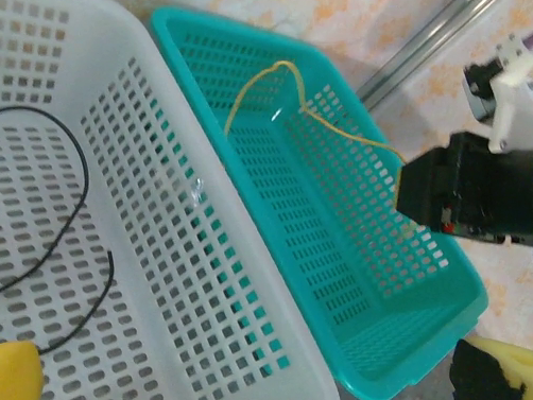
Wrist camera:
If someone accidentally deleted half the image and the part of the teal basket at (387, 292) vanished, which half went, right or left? Right.
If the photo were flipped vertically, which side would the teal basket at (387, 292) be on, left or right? Right.
